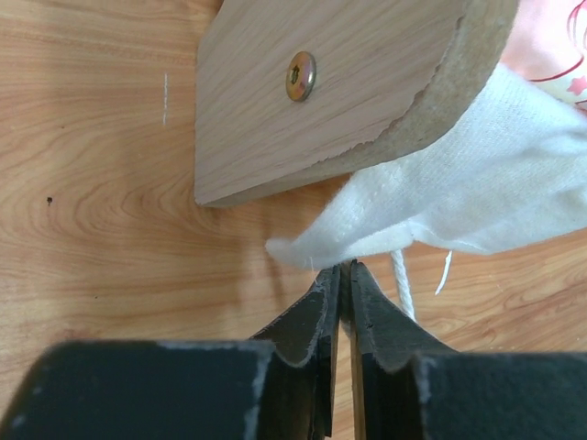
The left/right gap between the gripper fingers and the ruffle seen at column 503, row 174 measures 6 cm to the right.
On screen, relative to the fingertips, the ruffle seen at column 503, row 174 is higher.
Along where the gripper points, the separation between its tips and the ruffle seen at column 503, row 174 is 3 cm.
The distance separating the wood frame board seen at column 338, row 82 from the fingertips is 8 cm.
